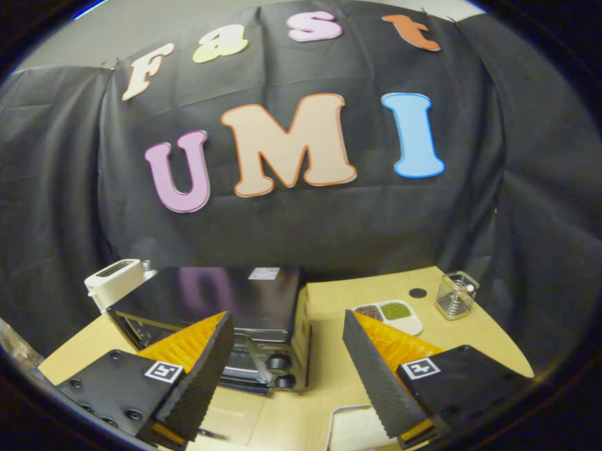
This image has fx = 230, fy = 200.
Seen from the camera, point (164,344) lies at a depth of 9 centimetres.
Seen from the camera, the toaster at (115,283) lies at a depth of 46 centimetres.
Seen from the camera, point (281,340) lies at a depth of 22 centimetres.
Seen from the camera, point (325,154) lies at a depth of 61 centimetres.
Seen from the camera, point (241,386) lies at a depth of 27 centimetres.
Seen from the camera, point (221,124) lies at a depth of 61 centimetres.
